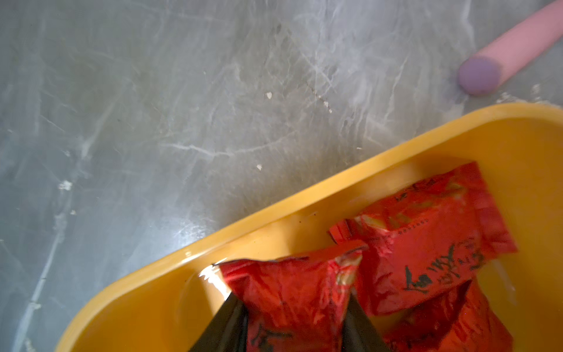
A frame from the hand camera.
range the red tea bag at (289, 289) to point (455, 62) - 7.1 inches
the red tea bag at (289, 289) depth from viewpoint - 2.7 inches
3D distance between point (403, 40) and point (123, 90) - 8.2 inches
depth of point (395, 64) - 5.6 inches
